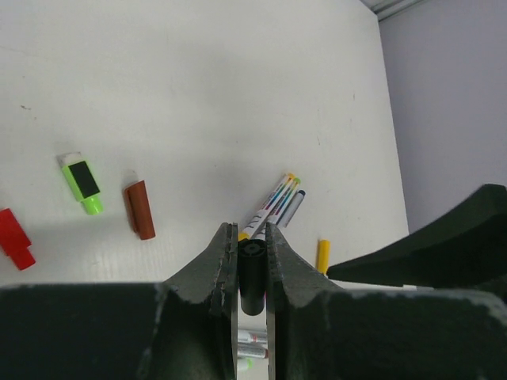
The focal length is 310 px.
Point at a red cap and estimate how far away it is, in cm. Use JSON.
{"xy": [14, 241], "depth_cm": 16.4}
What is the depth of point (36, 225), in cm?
18.1
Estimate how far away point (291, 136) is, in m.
0.37
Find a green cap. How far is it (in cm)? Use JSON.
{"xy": [92, 203], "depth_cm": 19.6}
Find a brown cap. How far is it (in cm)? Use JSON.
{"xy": [136, 197], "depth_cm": 21.7}
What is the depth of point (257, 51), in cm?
34.5
